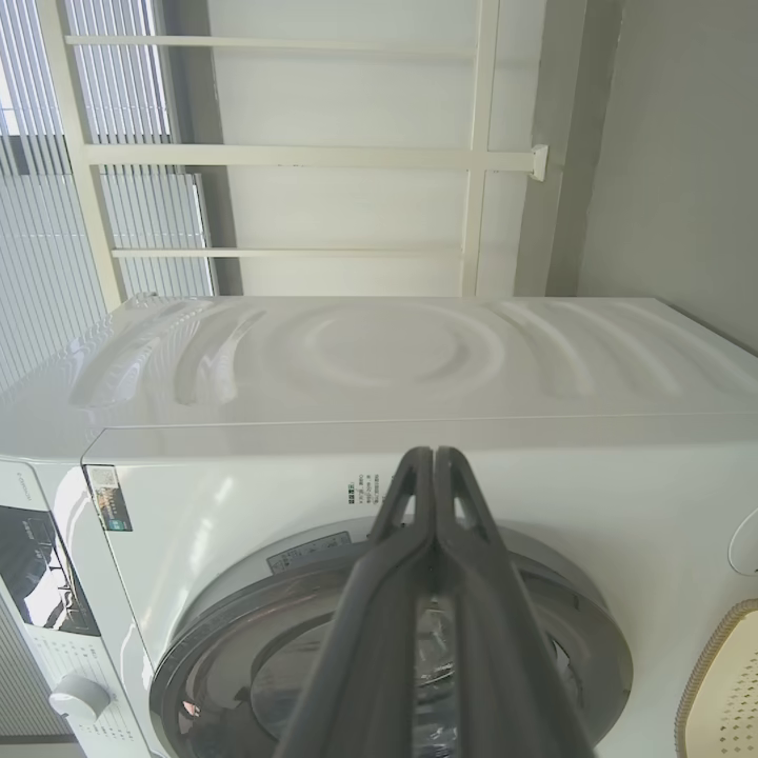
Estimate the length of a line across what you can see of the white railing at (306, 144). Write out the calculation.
True size ≈ 78.3 cm
Opposite edges: (69, 154), (488, 137)
Apparent size = √((488 − 69)² + (154 − 137)²) = 419 px
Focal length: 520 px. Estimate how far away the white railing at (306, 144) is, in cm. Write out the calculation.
Depth = focal length × true size / apparent size = 520 × 78.3 / 419 = 97.2 cm
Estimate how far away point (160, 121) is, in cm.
100.7
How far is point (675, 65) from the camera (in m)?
0.749
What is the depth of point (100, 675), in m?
0.484
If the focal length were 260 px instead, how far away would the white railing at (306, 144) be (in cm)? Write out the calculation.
Depth = focal length × true size / apparent size = 260 × 78.3 / 419 = 48.6 cm
